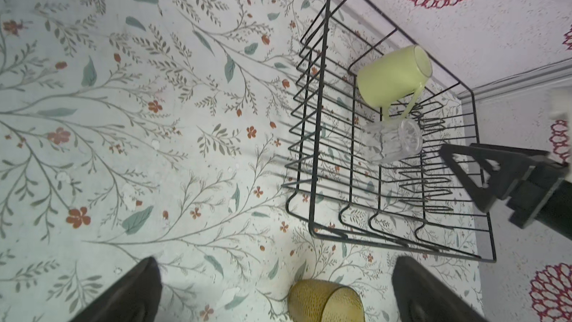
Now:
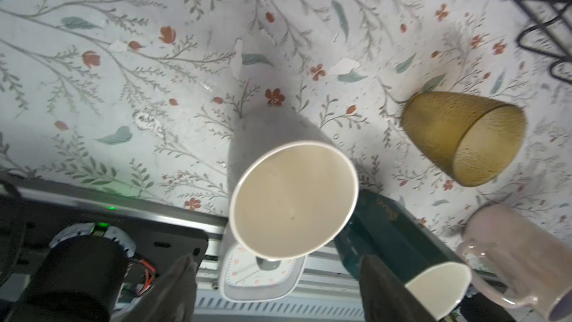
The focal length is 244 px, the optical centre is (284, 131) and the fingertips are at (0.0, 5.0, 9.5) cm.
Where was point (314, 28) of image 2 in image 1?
[195, 281]
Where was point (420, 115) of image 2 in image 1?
[296, 309]
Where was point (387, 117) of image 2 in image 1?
[277, 317]
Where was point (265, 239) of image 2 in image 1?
out of view
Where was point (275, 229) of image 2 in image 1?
out of view
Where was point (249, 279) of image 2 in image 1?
out of view
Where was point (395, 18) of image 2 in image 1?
[254, 244]
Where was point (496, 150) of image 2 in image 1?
[354, 315]
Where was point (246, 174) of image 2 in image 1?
out of view
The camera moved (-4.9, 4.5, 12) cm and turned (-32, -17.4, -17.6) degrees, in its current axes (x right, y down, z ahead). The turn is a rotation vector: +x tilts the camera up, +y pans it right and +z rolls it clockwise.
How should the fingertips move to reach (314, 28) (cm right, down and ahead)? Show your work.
In image 1: (195, 281)
Lens distortion: small, but non-square pixels can throw off triangulation
Depth ≈ 20.7 cm
Right of the camera ≈ 2.6 cm
Down from the camera ≈ -8.2 cm
Offset = (right, down, depth) − fingertips = (2.6, -8.2, 20.7) − (0.0, 5.0, 9.5) = (2.6, -13.2, 11.2) cm
Between the fingers? no
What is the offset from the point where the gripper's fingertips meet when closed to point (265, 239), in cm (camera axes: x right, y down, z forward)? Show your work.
In image 1: out of view, so can't triangulate
Depth ≈ 15.8 cm
Right of the camera ≈ -1.2 cm
Down from the camera ≈ 6.6 cm
Offset = (right, down, depth) − fingertips = (-1.2, 6.6, 15.8) − (0.0, 5.0, 9.5) = (-1.2, 1.6, 6.3) cm
Between the fingers? no
